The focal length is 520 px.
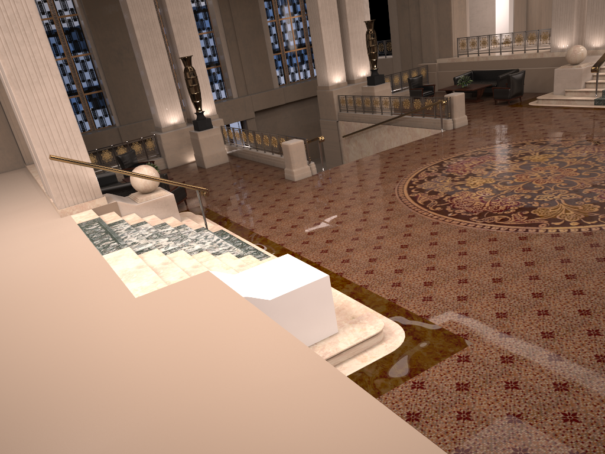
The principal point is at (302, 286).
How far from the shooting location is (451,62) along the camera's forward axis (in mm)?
18359

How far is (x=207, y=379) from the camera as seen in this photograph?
11.8 feet

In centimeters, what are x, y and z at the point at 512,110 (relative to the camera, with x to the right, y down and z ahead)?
(574, -482, 1422)

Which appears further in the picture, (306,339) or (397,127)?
(397,127)

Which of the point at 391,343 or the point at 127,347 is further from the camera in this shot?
the point at 391,343

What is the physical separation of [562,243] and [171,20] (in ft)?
39.6

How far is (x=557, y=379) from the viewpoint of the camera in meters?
4.42

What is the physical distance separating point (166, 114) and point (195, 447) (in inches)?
531

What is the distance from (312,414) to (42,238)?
5.83 metres

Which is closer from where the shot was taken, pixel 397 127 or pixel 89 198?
pixel 89 198

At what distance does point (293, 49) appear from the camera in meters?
23.8

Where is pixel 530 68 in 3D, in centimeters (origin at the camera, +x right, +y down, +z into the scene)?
(690, -660, 1577)

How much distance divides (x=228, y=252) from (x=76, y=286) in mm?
2137

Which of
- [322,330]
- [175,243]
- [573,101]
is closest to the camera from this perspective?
[322,330]

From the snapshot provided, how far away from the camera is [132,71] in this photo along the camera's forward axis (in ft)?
65.8

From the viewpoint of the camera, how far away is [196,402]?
3.37m

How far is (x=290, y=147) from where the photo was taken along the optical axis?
36.6 feet

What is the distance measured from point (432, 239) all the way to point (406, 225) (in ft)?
2.38

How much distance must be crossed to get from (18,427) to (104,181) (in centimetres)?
1014

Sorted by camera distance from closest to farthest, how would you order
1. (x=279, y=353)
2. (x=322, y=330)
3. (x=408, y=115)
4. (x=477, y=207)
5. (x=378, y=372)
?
(x=279, y=353), (x=378, y=372), (x=322, y=330), (x=477, y=207), (x=408, y=115)

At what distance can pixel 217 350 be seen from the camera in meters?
3.89

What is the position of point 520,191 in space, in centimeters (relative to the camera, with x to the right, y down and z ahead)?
(360, -158, 859)

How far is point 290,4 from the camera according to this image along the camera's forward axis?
2313 cm
